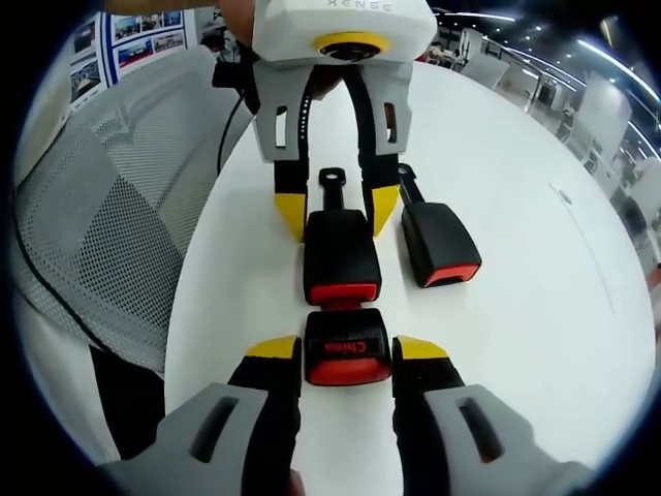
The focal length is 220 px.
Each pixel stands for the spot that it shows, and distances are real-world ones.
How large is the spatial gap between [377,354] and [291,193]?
0.111 metres

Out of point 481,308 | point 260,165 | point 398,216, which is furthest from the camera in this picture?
point 260,165

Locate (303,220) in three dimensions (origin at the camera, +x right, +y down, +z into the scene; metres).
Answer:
(-0.023, -0.018, 0.152)

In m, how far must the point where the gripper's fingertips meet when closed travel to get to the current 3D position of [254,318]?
0.069

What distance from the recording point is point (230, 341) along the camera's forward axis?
0.137 meters

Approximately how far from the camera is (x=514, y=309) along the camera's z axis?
150 millimetres

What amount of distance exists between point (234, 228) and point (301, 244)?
0.231 feet

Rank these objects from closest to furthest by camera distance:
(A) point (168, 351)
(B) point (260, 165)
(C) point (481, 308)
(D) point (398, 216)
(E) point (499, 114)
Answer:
(A) point (168, 351), (C) point (481, 308), (D) point (398, 216), (B) point (260, 165), (E) point (499, 114)

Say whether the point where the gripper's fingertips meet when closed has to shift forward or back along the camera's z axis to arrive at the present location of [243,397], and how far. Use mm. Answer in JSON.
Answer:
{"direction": "back", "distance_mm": 71}

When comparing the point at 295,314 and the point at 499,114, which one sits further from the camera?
the point at 499,114

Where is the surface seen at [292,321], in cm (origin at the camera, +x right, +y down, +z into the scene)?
(-3.1, 5.4, 14.9)

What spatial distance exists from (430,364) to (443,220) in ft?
0.424

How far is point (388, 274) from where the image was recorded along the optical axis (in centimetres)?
17.3

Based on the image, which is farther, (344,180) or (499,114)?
(499,114)

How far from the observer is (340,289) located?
136 millimetres

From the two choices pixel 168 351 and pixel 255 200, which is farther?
pixel 255 200

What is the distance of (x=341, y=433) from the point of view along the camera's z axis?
0.103 m

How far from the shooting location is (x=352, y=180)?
0.240 metres

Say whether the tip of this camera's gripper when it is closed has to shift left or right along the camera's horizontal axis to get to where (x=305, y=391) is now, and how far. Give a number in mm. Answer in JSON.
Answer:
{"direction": "left", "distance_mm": 24}

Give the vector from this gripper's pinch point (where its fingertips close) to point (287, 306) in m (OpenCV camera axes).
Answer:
(-0.040, -0.017, 0.030)

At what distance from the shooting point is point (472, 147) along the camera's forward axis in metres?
0.313

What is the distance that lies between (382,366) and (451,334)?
0.240ft

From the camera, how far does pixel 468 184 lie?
0.250m

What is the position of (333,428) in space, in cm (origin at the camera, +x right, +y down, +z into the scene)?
(-0.2, 11.7, 10.5)

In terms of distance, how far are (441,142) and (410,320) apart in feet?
1.014

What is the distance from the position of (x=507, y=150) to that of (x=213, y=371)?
1.919 ft

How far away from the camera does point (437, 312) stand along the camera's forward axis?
15.4 cm
